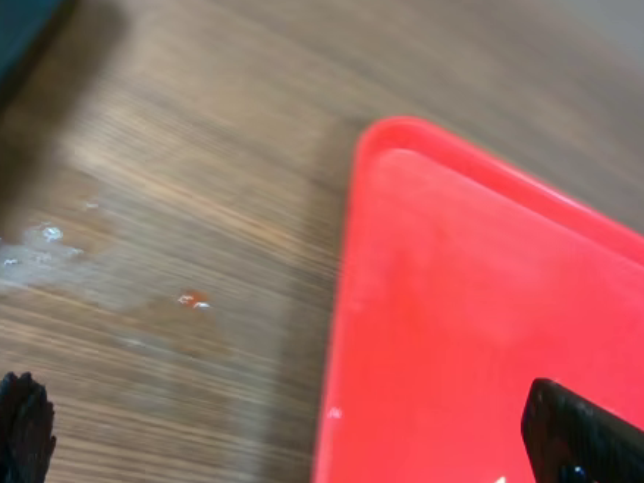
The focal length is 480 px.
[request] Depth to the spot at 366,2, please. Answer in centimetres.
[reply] 34.2 centimetres
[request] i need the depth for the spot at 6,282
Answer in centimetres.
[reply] 17.0 centimetres
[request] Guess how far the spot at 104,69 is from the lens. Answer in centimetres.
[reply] 22.2 centimetres
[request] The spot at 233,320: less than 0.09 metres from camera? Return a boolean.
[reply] false
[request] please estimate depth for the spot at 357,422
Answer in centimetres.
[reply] 22.0 centimetres
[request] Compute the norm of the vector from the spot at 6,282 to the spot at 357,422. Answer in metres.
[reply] 0.159 metres
